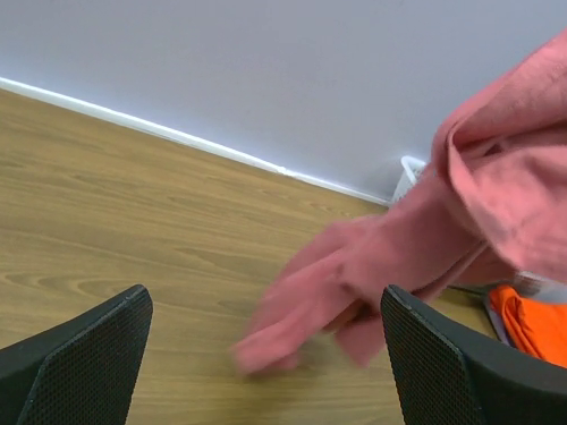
the depth at the spot at <250, 59>?
[A] 475 mm
[B] 684 mm
[C] 330 mm
[B] 684 mm

please estimate depth for the spot at <293, 163>
[A] 293 mm
[B] 829 mm
[C] 586 mm
[D] 414 mm
[B] 829 mm

Measure the spot at <250, 59> to the spot at <436, 376>, straight line.
[A] 650 mm
[B] 351 mm
[A] 650 mm

